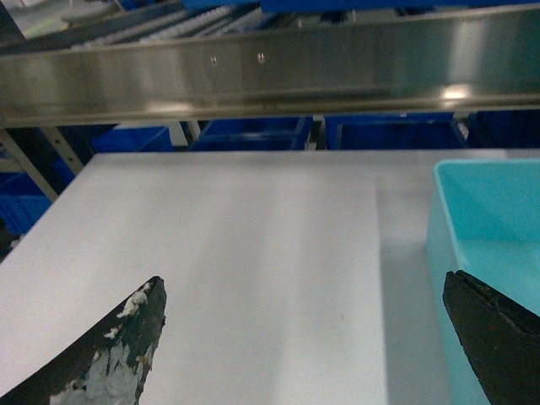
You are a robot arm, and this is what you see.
Give me the range from the camera to the turquoise bin at column 488, row 242. (in centimeters) Round it.
Answer: about 34 centimeters
What direction, left or right, puts the gripper in line with the turquoise bin at column 488, row 242?
Answer: right
